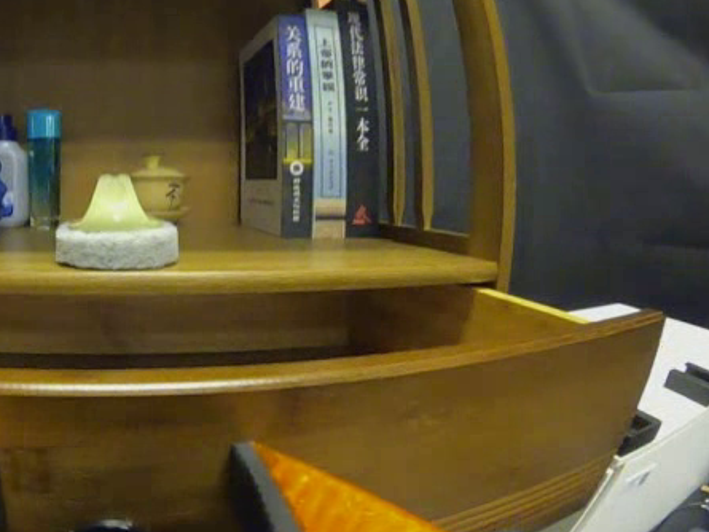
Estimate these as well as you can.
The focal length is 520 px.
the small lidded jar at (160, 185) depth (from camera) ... 52.3 cm
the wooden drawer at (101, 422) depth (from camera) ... 12.9 cm
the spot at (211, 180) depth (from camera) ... 63.7 cm
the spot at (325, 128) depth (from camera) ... 49.2 cm
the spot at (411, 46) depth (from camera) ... 44.4 cm
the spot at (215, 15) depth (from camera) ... 60.1 cm
